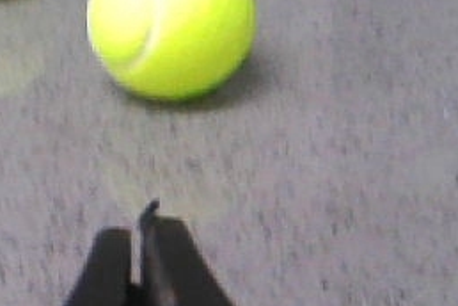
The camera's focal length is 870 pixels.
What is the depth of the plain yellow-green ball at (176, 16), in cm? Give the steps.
Real span ≈ 6.6 cm
Opposite edges: (87, 16), (254, 16)
Span in the image = 254 − 87 = 167 px
Depth = focal length × real span / span in the image = 870 × 6.6 / 167 = 34.4 cm
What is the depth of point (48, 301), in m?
0.250
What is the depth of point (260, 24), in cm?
42.6
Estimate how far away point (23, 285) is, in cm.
25.6
